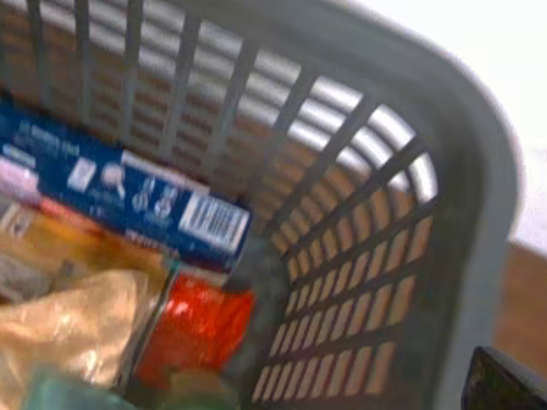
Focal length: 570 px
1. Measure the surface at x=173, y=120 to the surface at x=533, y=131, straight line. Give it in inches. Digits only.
10.9
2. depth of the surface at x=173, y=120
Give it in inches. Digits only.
16.0
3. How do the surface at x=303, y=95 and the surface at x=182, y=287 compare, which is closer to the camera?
surface at x=303, y=95
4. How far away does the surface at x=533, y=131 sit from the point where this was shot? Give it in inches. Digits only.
18.2
